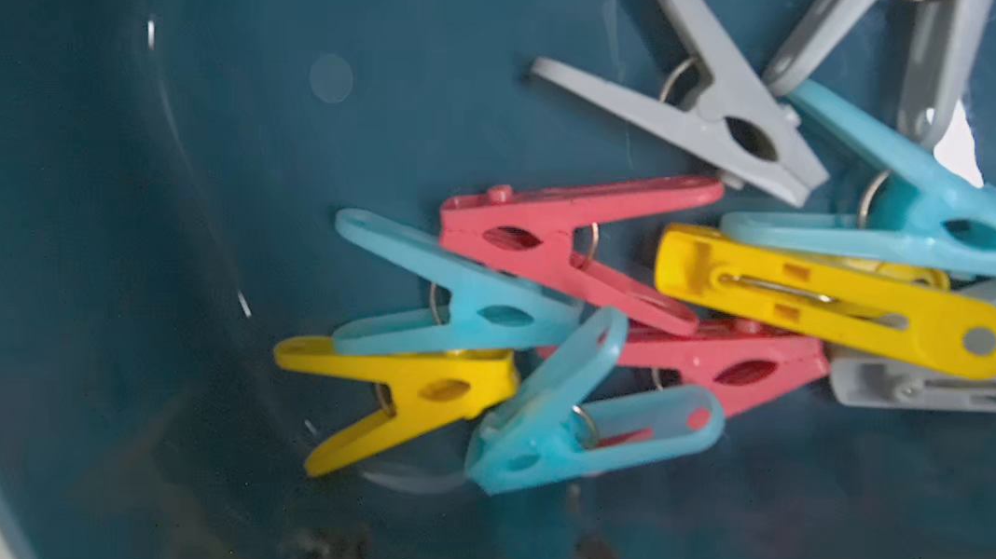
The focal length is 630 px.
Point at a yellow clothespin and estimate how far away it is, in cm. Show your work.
Location: (942, 331)
Endpoints: (828, 340), (847, 269)
Apparent span = √((847 - 828)² + (340 - 269)²) = 73 px
Real span ≈ 1.4 cm
Depth = focal length × real span / apparent span = 630 × 1.4 / 73 = 12.1 cm
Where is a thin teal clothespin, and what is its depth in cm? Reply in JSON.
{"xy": [501, 311], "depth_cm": 13.8}
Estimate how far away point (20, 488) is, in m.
0.104
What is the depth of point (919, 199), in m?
0.116
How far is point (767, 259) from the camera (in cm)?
12.0
